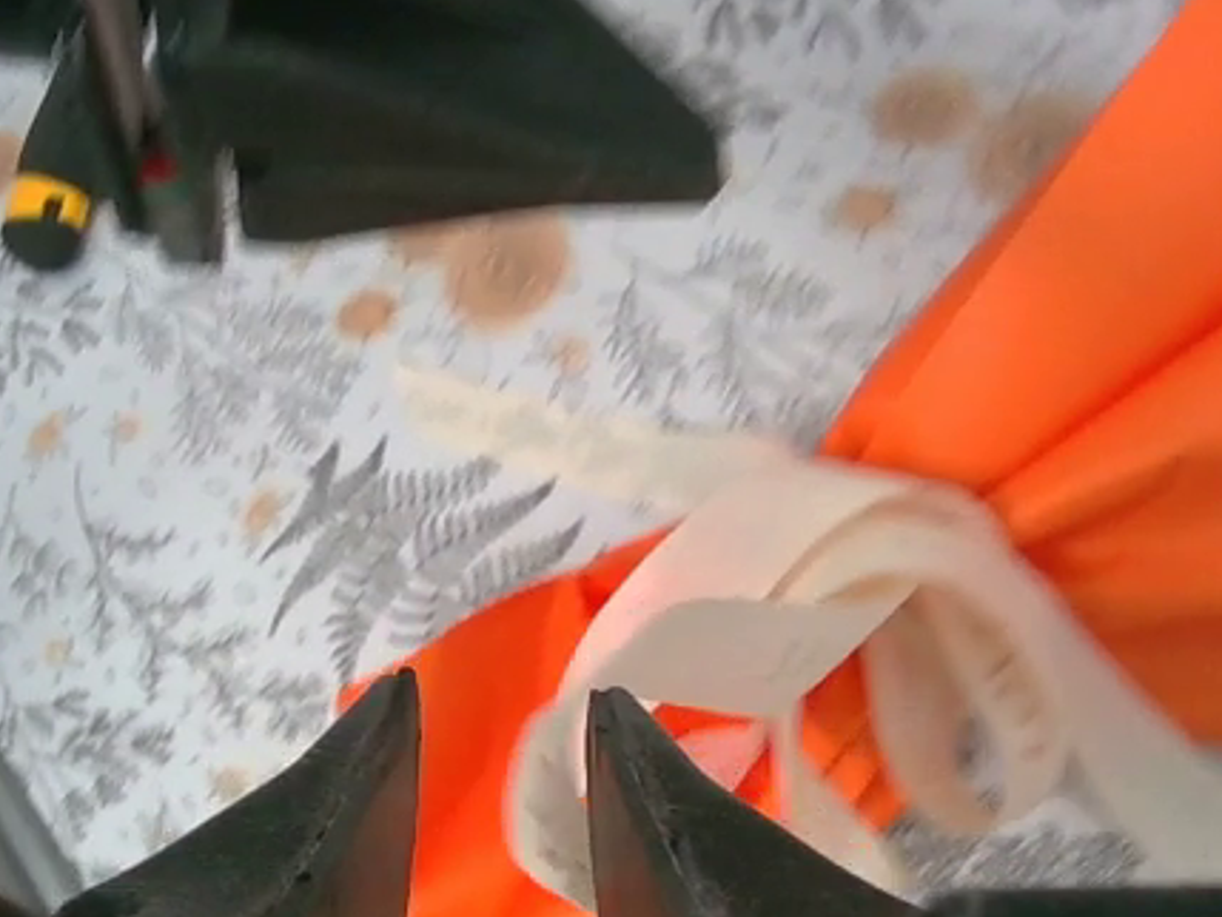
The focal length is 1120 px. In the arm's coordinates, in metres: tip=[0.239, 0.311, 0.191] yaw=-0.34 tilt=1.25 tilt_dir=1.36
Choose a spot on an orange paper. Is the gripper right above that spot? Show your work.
Orange paper: at (1169, 363)
Where the gripper would land: (751, 848)
Gap right in the picture ≈ 0.108 m
Gap up in the picture ≈ 0.087 m
Picture right, in the arm's axes = (cos(yaw), sin(yaw)) = (cos(-0.34), sin(-0.34)) = (0.943, -0.333)
Picture up, in the arm's axes = (-sin(yaw), cos(yaw)) = (0.333, 0.943)
Move = gap right · picture right + gap up · picture up = 0.108 · (0.943, -0.333) + 0.087 · (0.333, 0.943) = (0.131, 0.046) m
New position = tip + move = (0.239, 0.311) + (0.131, 0.046) = (0.370, 0.357) m
Length of the move = √(0.131² + 0.046²) = 0.139 m
Lined up (within 0.02 m)? 0.139 ≥ 0.02, so no
